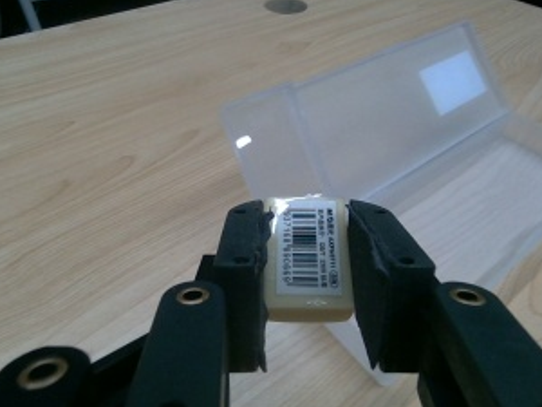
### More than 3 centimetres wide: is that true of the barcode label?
No

